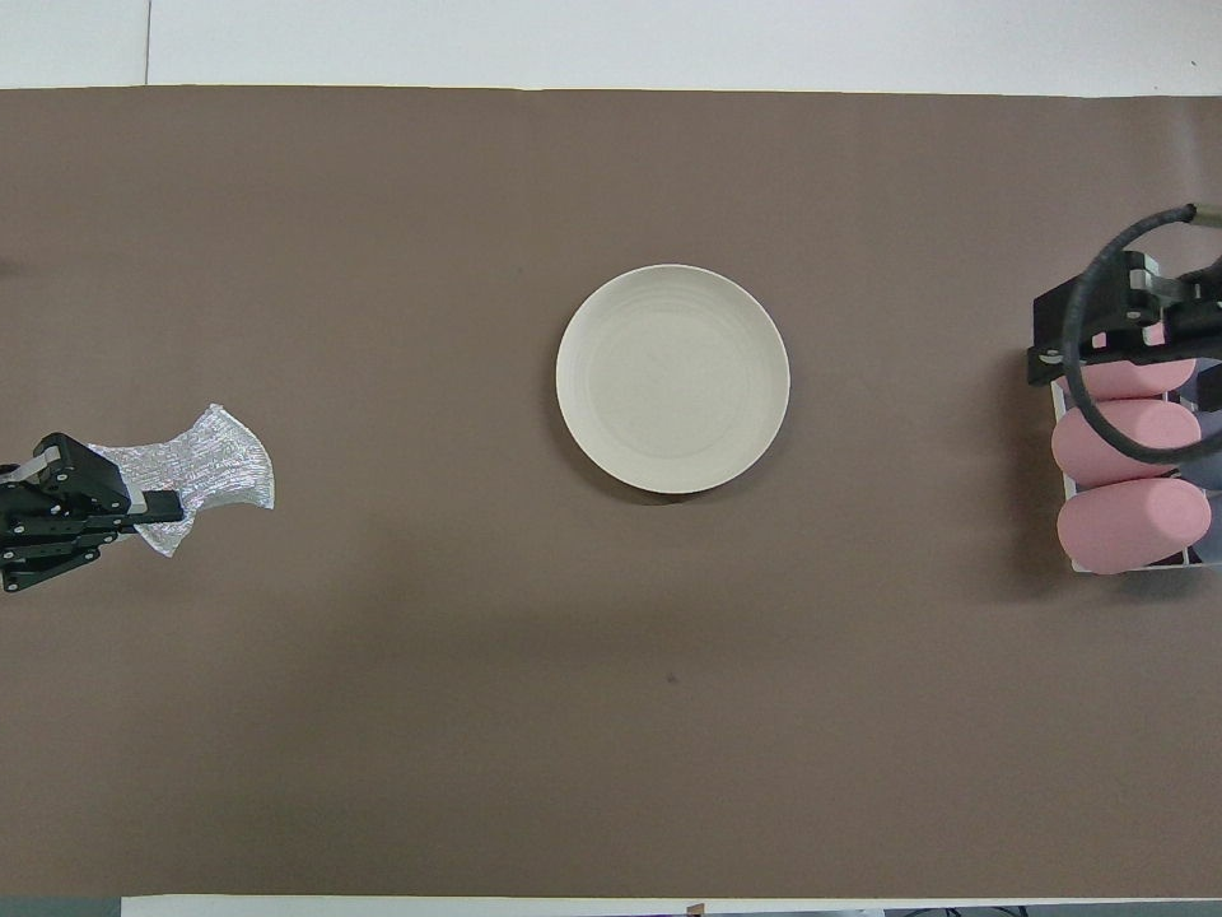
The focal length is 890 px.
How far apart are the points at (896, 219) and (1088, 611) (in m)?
0.420
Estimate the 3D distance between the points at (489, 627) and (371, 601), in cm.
11.5
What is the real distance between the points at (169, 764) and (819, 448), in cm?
68.0
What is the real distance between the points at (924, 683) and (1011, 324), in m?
0.363
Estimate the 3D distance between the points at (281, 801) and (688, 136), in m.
0.752
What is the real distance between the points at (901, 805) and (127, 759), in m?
0.713
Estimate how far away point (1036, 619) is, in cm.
84.3
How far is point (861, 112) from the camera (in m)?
0.892
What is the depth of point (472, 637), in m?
0.843
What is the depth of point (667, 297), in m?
0.872
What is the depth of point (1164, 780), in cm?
81.9
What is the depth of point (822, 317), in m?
0.876
